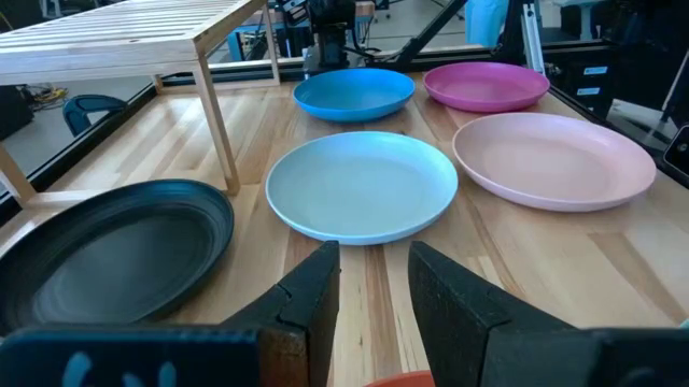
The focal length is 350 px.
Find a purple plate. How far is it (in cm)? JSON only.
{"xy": [477, 86], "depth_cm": 61.6}
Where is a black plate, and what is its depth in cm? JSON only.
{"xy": [109, 264], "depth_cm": 31.1}
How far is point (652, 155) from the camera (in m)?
0.391
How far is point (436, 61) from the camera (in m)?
0.704
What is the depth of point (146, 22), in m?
0.395
